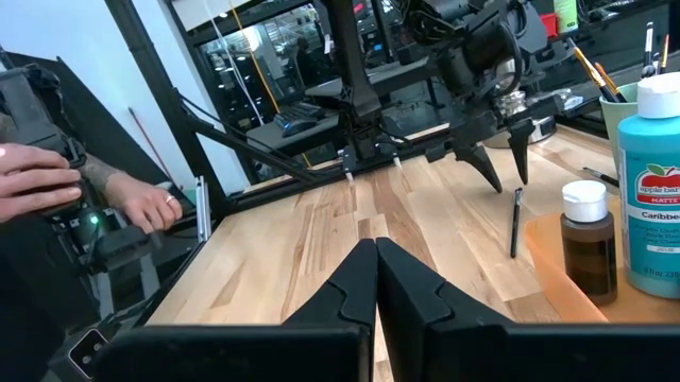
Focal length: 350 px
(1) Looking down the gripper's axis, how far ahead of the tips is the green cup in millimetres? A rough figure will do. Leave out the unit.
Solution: 279
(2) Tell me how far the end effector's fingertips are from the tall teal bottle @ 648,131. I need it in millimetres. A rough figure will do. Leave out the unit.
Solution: 220
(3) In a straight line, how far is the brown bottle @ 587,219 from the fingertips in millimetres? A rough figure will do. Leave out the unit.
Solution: 213
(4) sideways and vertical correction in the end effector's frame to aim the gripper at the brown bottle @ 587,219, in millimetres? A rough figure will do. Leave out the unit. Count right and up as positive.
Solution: +162, -50
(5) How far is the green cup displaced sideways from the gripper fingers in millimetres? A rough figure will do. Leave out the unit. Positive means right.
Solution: +274
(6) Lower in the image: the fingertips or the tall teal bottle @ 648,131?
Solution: the fingertips
